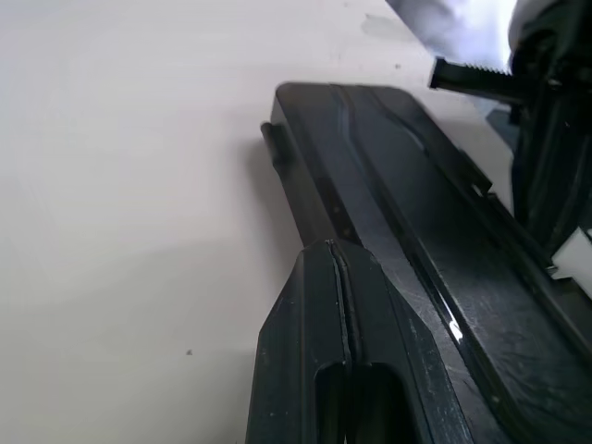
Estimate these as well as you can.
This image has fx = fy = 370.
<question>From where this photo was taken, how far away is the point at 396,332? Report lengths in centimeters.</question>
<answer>6.2 cm</answer>
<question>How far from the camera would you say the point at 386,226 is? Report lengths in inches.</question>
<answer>4.8 in</answer>
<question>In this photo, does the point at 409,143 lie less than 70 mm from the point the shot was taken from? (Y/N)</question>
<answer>N</answer>
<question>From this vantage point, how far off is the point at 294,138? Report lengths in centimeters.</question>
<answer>15.1 cm</answer>
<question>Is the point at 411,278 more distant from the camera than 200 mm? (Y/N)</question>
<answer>N</answer>
